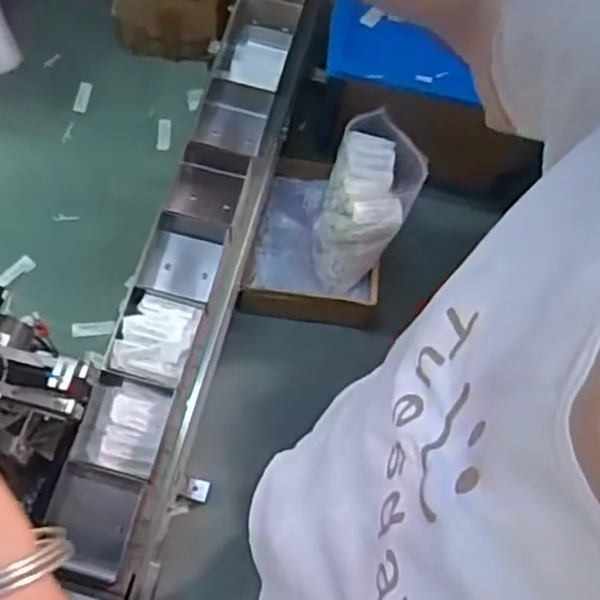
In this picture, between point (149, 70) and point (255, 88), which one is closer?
point (255, 88)

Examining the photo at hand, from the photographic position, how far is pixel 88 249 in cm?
155.9

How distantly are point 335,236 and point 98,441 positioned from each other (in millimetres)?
583

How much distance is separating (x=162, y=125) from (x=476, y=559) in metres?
1.528

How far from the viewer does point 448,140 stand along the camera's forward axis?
1705mm

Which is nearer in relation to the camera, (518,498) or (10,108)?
(518,498)

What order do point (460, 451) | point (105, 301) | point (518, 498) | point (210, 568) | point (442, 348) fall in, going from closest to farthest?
point (518, 498), point (460, 451), point (442, 348), point (210, 568), point (105, 301)

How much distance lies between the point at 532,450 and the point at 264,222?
1.284 metres

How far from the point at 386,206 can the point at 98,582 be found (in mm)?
801

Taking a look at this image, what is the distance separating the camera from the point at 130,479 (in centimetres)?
106.5

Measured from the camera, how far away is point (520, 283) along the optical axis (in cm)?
29.0

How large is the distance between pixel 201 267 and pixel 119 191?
17.96 inches

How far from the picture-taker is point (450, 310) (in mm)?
334

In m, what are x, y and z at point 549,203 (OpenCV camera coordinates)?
(0.109, -0.043, 0.300)

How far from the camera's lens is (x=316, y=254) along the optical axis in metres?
1.458

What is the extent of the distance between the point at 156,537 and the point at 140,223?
779mm

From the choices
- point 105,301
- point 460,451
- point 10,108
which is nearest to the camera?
point 460,451

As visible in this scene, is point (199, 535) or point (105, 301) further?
point (105, 301)

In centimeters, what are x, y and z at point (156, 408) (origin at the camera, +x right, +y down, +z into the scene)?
(-23.3, 17.6, 108.1)

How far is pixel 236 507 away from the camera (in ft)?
4.327

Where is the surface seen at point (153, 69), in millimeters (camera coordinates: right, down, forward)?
(-387, -611, 1723)

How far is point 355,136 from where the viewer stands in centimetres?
128.6

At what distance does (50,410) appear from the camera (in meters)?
1.004
